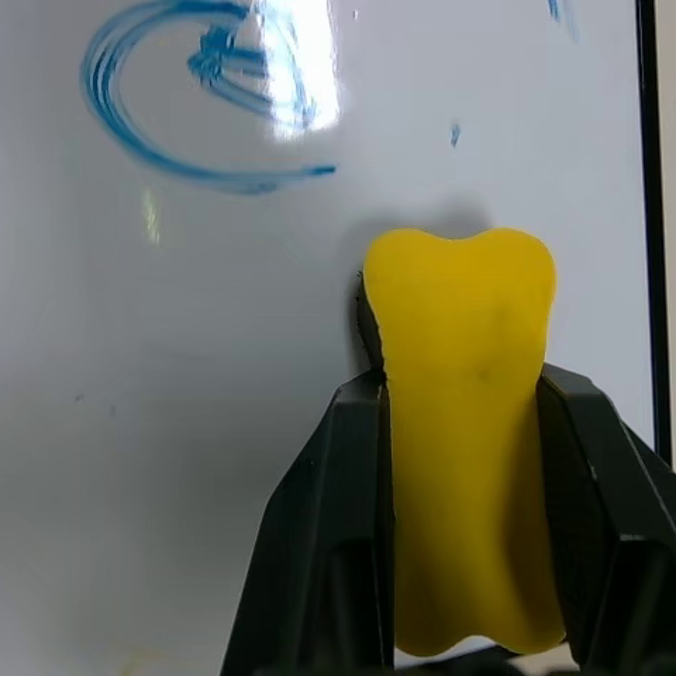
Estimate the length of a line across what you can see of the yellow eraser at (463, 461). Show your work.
Real size ≈ 5.9 cm
Opposite edges: (458, 240), (468, 635)
Size in pixels = sqrt((468 - 458)^2 + (635 - 240)^2) = 395 px
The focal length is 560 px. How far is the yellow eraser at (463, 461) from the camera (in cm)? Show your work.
Depth = focal length * real size / size in pixels = 560 * 5.9 / 395 = 8.4 cm
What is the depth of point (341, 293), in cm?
10.0
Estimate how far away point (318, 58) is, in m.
0.094
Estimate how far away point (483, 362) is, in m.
0.086
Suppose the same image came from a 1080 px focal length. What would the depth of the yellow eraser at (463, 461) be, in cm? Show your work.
Depth = focal length * real size / size in pixels = 1080 * 5.9 / 395 = 16.1 cm
